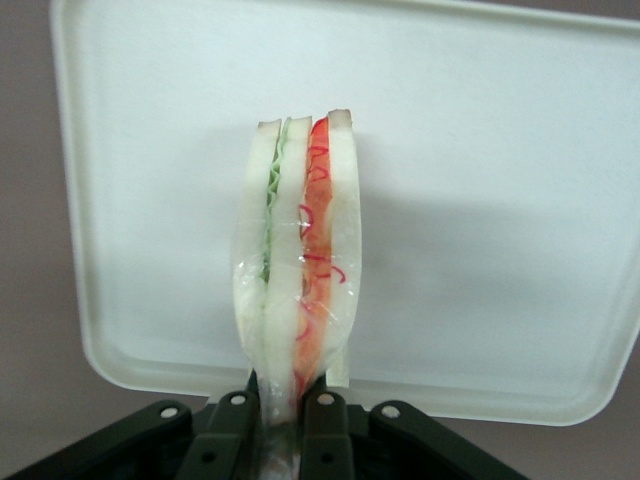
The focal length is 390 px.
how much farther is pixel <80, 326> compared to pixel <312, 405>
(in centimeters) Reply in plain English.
The front-to-back separation from pixel <312, 405> back to pixel <80, 326> is 16.1 centimetres.
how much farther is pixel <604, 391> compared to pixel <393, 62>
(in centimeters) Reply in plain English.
The front-to-back separation from pixel <393, 62> back to pixel <604, 391> is 6.6 centimetres.
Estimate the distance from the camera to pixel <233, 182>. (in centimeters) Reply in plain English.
Judging by eye, pixel <233, 182> is 24.4 centimetres from the camera.
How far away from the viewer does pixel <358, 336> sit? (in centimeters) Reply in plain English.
Seen from the camera, pixel <358, 336> lies at a depth of 27.7 centimetres.
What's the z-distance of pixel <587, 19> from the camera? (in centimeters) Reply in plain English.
The range from the camera to pixel <587, 19> is 21.5 centimetres.
